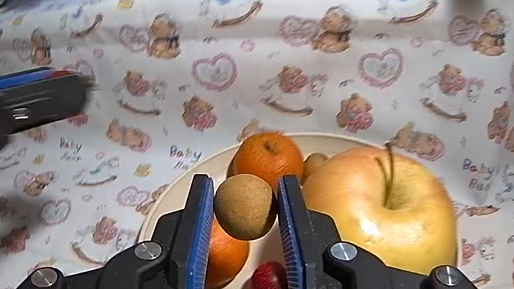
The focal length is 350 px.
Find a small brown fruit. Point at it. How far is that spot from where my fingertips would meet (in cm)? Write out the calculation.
Where the fingertips would meet: at (248, 191), depth ~ 12.9 cm
Small brown fruit: at (243, 202), depth ~ 11.6 cm
Ahead = object depth - fingertip depth = 11.6 - 12.9 = -1.3 cm
Right of the fingertips ~ -0.2 cm
Down from the fingertips ~ 0.0 cm
Distance = sqrt(ahead**2 + right**2 + down**2) = sqrt((-1.3)**2 + (-0.2)**2 + 0.0**2) = 1.3 cm
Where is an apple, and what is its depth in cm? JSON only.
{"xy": [387, 204], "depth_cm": 15.0}
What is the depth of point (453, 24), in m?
0.230
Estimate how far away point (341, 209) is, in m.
0.141
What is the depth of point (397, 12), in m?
0.233
